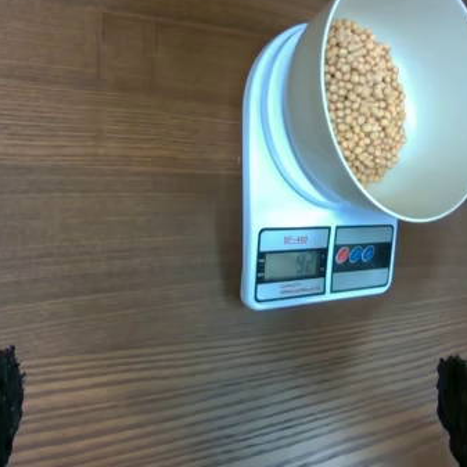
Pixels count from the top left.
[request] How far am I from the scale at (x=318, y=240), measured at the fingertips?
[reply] 26.3 cm
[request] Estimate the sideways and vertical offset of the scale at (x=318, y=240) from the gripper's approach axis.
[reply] right by 6.0 cm / down by 9.7 cm
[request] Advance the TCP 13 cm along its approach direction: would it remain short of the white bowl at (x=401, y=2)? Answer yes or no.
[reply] yes
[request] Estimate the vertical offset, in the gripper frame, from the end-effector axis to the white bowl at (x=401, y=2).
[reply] up by 7.1 cm
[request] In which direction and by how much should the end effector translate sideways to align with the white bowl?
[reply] right by 11.4 cm
